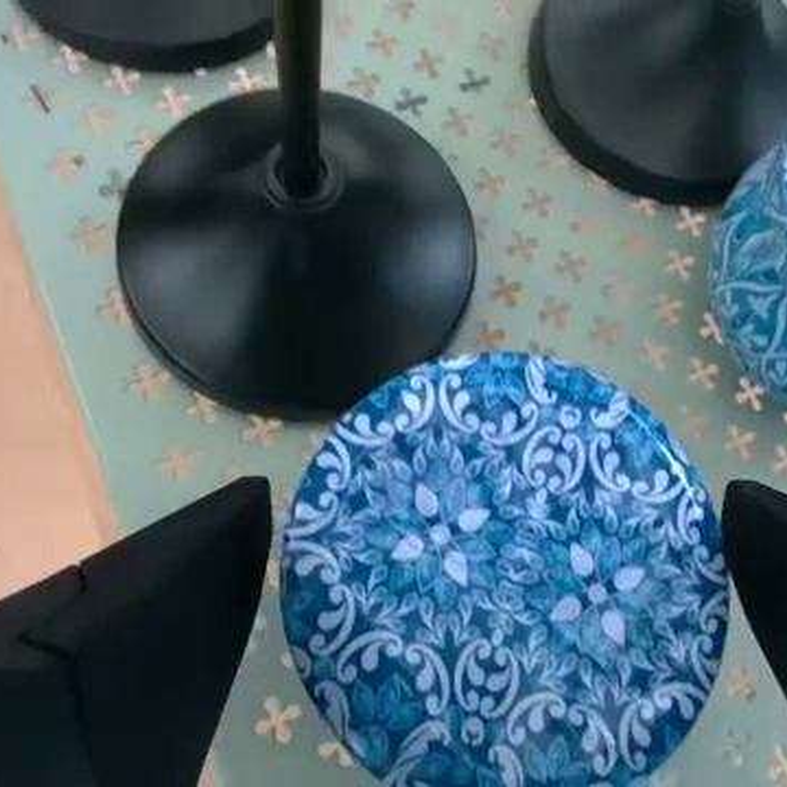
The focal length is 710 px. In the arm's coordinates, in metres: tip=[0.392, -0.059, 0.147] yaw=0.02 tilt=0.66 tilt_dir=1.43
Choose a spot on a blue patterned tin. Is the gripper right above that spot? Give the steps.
Blue patterned tin: pixel (499, 545)
Spot straight below the gripper: (506, 508)
Offset right in the picture ≈ -0.005 m
Offset up in the picture ≈ -0.007 m
Picture right, in the arm's axes = (cos(yaw), sin(yaw)) = (cos(0.02), sin(0.02)) = (1.000, 0.020)
Picture up, in the arm's axes = (-sin(yaw), cos(yaw)) = (-0.020, 1.000)
Move = offset right · picture right + offset up · picture up = -0.005 · (1.000, 0.020) + (-0.007) · (-0.020, 1.000) = (-0.005, -0.007) m
Goal = tip + move = (0.392, -0.059) + (-0.005, -0.007) = (0.387, -0.066) m
Distance to move = √((-0.005)² + (-0.007)²) = 0.009 m
Lined up (within 0.02 m)? 0.009 < 0.02, so yes
